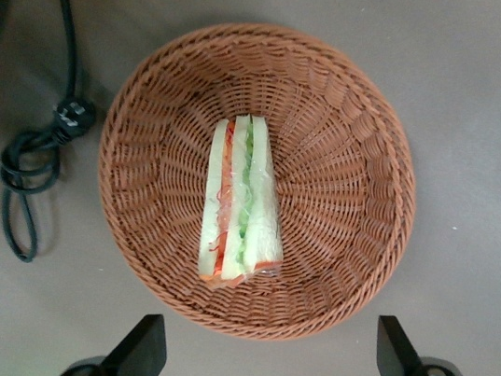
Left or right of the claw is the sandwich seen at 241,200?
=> Left.
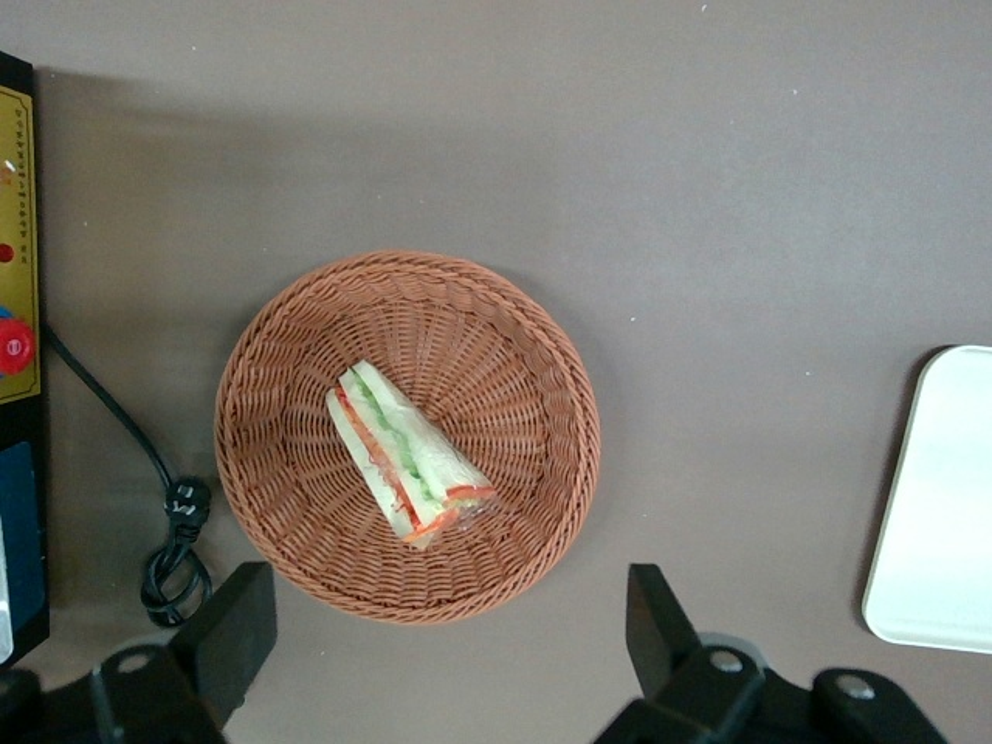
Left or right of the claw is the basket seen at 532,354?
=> Right.
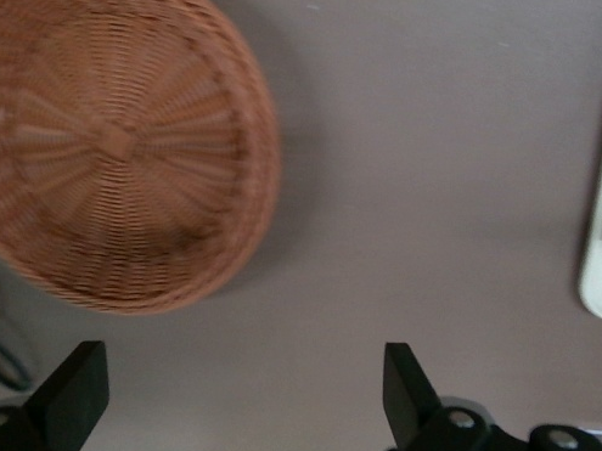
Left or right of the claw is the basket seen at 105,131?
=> Left.
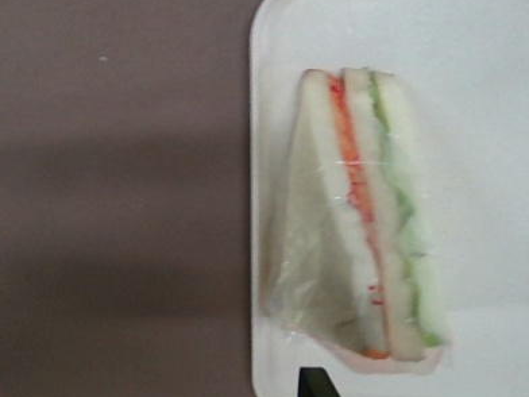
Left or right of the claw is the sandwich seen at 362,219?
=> Right.
